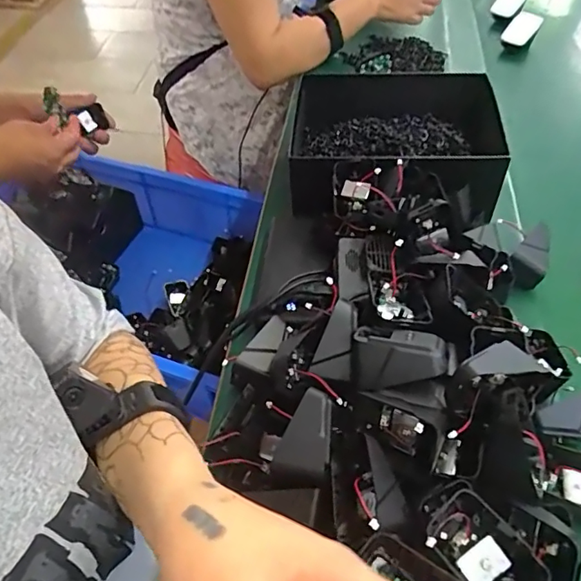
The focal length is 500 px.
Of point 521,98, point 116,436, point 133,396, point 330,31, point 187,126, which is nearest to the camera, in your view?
point 116,436

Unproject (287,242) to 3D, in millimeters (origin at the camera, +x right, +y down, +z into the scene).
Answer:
(-3, -52, 559)

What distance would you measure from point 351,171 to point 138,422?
354 millimetres

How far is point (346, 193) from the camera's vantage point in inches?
21.35

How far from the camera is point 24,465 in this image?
0.692 ft

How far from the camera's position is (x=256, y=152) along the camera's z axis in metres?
1.035

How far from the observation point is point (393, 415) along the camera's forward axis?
0.347m

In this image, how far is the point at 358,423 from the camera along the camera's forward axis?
35.9cm

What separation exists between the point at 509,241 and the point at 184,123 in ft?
2.390

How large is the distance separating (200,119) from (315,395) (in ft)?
2.591

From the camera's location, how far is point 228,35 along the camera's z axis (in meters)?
0.834

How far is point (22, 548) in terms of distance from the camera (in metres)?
0.204

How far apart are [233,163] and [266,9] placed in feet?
1.027

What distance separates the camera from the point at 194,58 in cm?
94.7

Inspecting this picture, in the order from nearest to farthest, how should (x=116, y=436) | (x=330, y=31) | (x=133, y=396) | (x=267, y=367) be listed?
(x=116, y=436), (x=133, y=396), (x=267, y=367), (x=330, y=31)

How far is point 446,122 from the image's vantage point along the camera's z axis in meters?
0.655

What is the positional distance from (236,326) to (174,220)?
0.596 m

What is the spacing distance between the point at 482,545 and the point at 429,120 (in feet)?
1.704

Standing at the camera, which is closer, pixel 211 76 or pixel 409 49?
pixel 409 49

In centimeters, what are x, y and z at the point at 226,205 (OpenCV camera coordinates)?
(-11.9, -15.6, 95.4)

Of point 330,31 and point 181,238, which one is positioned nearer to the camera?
point 330,31

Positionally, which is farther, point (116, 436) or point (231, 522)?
point (116, 436)

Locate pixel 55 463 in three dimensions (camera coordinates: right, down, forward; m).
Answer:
(-0.106, 0.078, 0.223)
